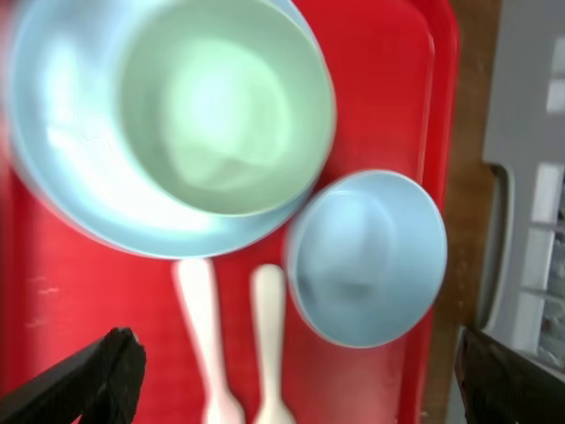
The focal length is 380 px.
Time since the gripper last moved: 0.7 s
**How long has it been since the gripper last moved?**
It has been 0.7 s since the gripper last moved.

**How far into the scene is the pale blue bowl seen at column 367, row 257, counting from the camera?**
Approximately 29.8 centimeters.

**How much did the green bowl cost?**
I can't tell the price of the green bowl from a photo.

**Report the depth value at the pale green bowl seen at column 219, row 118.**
It's roughly 25.3 centimeters from the lens.

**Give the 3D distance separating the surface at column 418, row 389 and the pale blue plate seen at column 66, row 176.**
Approximately 31.0 centimeters.

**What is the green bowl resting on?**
The green bowl is resting on a larger pale blue dish.

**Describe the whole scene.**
Pale blue and pale green dishes and two white utensils are on a bright red surface. A grey rack-like object stands on a brown surface to the right. Dark gripper fingers show at the lower corners.

